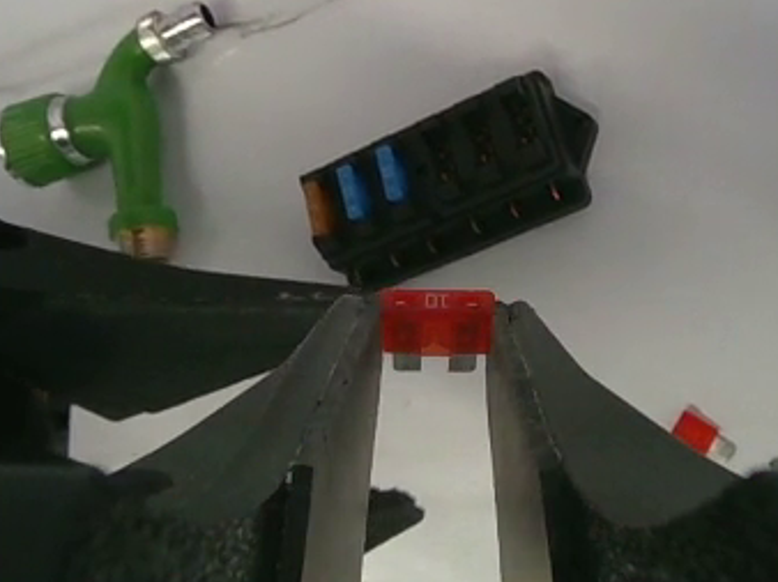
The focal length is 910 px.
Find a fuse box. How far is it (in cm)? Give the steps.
Pixel: (445, 189)
Edge pixels: (311, 239), (594, 123)
Size in the image = √((594 - 311)² + (239 - 123)²) = 306 px
True size ≈ 10.4 cm
Distance = focal length · true size / size in the image = 910 · 10.4 / 306 = 30.9 cm
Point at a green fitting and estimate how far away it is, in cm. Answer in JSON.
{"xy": [111, 125], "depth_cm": 37.7}
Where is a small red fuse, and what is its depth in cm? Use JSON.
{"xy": [438, 320], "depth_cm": 14.2}
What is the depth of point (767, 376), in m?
0.276
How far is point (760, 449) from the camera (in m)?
0.272
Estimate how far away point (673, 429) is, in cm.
28.4
